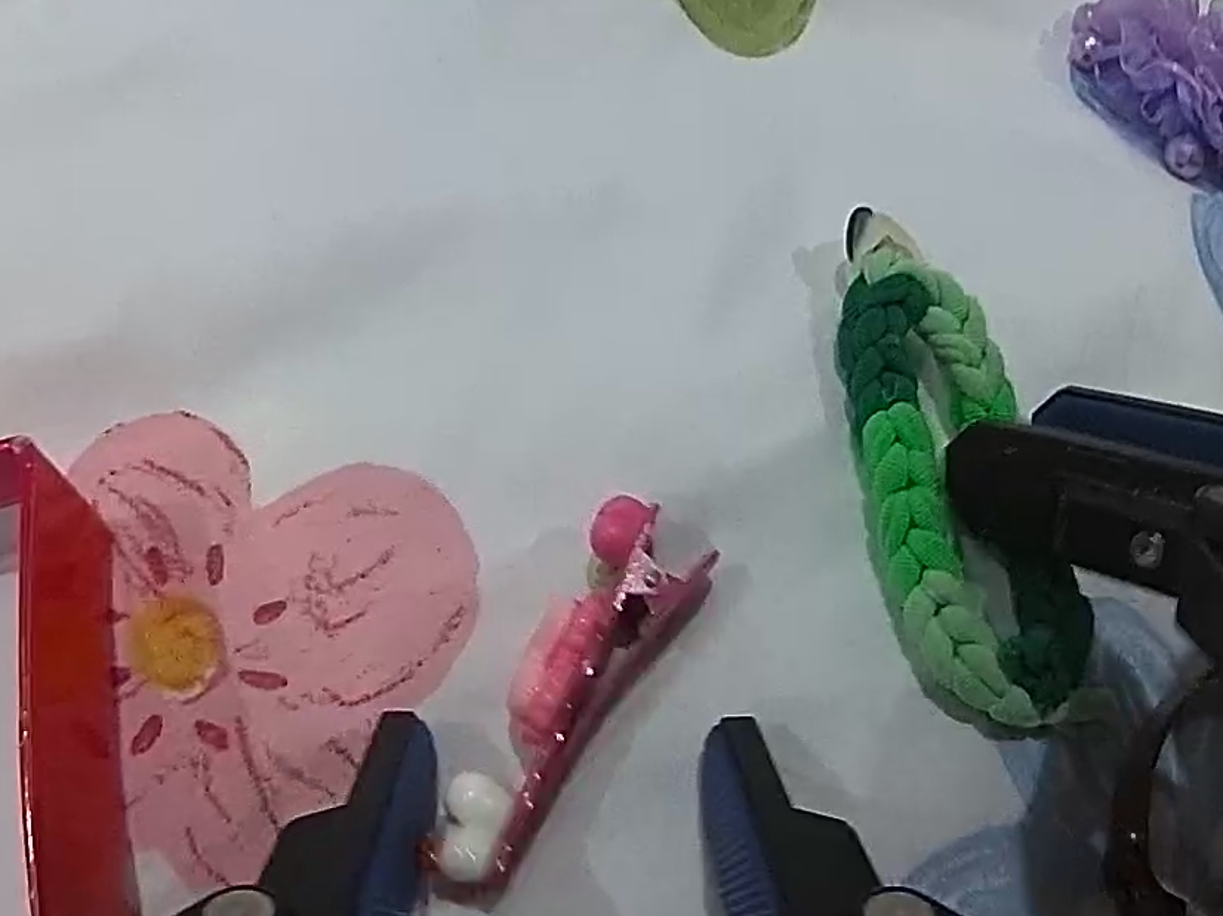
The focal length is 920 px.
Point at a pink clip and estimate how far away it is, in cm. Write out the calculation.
Position in the image: (595, 642)
Endpoints: (469, 890), (652, 552)
Size in pixels = √((652 - 469)² + (890 - 552)²) = 384 px
Real size ≈ 5.2 cm
Depth = focal length × real size / size in pixels = 920 × 5.2 / 384 = 12.5 cm
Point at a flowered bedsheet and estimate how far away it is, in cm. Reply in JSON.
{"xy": [350, 21], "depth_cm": 17.3}
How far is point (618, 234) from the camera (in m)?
0.158
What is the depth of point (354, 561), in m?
0.134
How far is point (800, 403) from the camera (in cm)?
14.7
